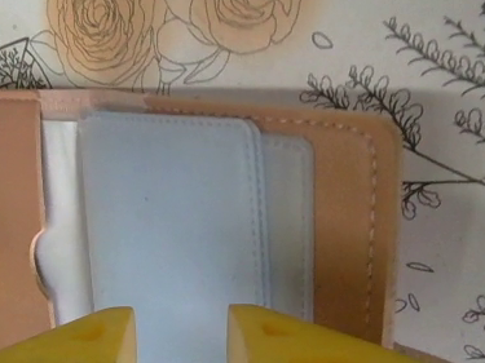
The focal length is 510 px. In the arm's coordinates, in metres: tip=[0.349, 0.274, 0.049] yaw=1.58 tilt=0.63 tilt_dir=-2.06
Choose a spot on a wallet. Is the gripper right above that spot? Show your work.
Wallet: pixel (82, 199)
Where the gripper would land: (233, 286)
Offset right in the image ≈ -0.044 m
Offset up in the image ≈ 0.013 m
Image right, in the arm's axes = (cos(yaw), sin(yaw)) = (cos(1.58), sin(1.58)) = (-0.009, 1.000)
Image up, in the arm's axes = (-sin(yaw), cos(yaw)) = (-1.000, -0.009)
Move = offset right · image right + offset up · image up = -0.044 · (-0.009, 1.000) + 0.013 · (-1.000, -0.009) = (-0.013, -0.044) m
New position = tip + move = (0.349, 0.274) + (-0.013, -0.044) = (0.336, 0.230) m
Length of the move = √((-0.013)² + (-0.044)²) = 0.046 m
Lined up (within 0.02 m)? 0.046 ≥ 0.02, so no
